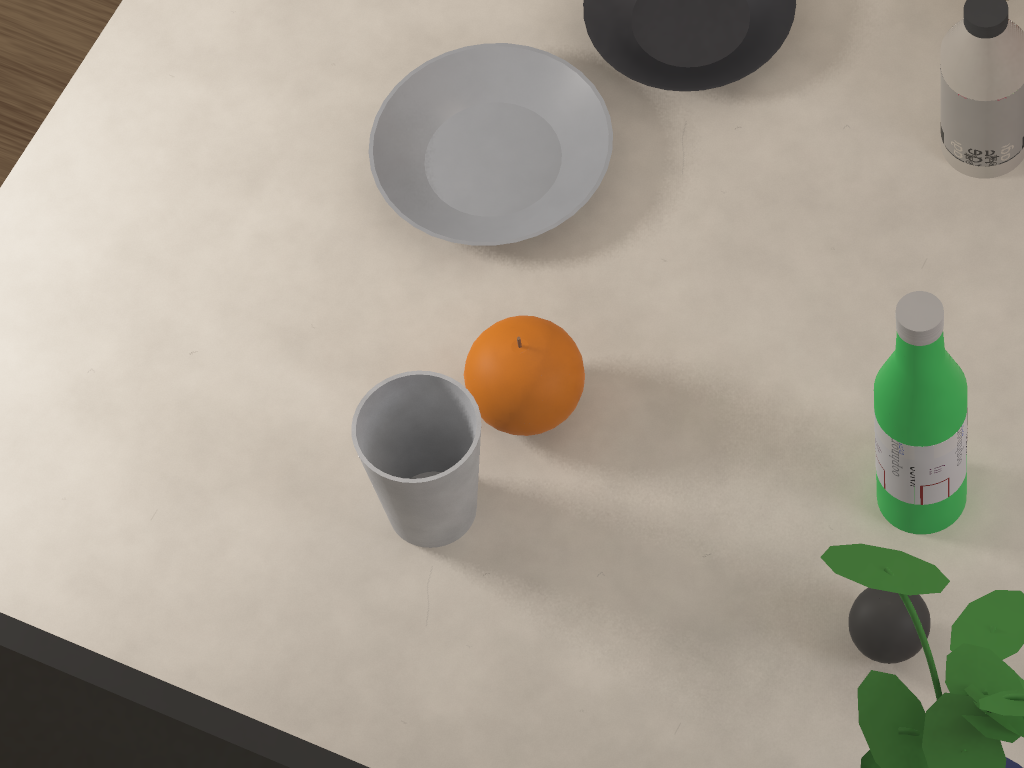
> Along the viewing direction, how far away is the cup near (421,454) (meters)?
3.03
> Along the viewing direction, how far away is the plate near (490,144) (meters)?
3.19
> Along the viewing direction, how far away is the bottle near (982,91) (meters)?
3.05
> Along the viewing direction, how far away is pixel (250,140) (meters)?
3.21
> Along the viewing direction, how far away is the ball near (886,625) (meters)?
2.91
> Along the viewing direction, how far away is pixel (591,762) (meters)?
2.93
> How far into the scene is pixel (418,419), counting from the camera (meters)?
3.00
> depth from camera for pixel (543,471)
I need it in meters.
3.05
